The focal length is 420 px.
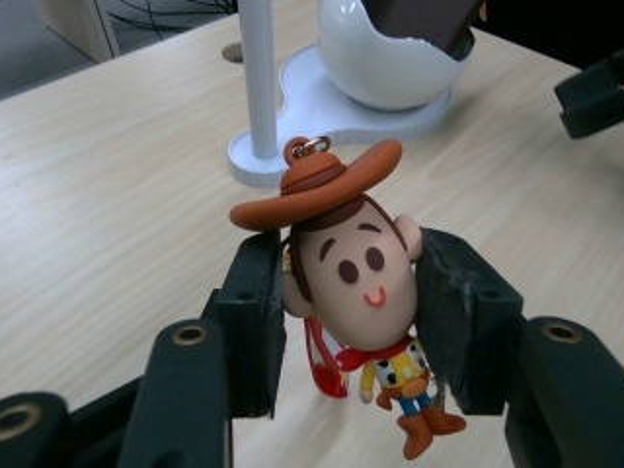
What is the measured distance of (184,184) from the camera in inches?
12.86

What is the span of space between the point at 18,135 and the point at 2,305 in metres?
0.180

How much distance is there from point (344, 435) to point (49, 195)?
267mm

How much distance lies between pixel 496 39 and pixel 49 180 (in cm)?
49.8

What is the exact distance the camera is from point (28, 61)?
5.227 ft

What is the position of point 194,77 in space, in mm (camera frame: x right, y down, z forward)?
(-120, -160, 430)

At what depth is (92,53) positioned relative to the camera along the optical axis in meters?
1.585

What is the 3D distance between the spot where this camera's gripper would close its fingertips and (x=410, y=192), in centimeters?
23.1

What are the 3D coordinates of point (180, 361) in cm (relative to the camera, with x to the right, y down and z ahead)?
(-1.9, 1.9, 6.2)

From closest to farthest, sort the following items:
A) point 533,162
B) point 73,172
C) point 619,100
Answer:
point 619,100 < point 73,172 < point 533,162

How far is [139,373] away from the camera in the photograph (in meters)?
0.231

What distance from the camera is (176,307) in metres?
0.258

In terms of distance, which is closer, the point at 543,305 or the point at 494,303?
the point at 494,303

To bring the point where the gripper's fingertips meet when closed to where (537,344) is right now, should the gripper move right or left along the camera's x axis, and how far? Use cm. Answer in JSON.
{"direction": "right", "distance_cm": 2.4}

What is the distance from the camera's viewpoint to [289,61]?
1.403ft

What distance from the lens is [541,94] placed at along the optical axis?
43.0cm

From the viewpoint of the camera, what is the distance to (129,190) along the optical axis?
1.051 feet

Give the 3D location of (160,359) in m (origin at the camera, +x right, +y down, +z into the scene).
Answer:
(-0.022, 0.019, 0.063)

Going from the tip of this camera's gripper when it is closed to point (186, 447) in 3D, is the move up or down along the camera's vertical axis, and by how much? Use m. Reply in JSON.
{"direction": "down", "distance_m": 0.017}

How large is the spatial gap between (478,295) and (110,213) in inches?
11.47

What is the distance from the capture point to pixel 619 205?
33.0cm

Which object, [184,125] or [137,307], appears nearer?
[137,307]

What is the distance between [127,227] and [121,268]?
35 mm

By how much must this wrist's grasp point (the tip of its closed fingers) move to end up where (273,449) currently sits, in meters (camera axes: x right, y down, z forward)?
(-0.030, 0.100, 0.097)

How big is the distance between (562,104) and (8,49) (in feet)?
6.529

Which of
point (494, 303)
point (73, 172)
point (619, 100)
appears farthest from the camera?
point (73, 172)

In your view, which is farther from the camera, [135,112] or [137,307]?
[135,112]
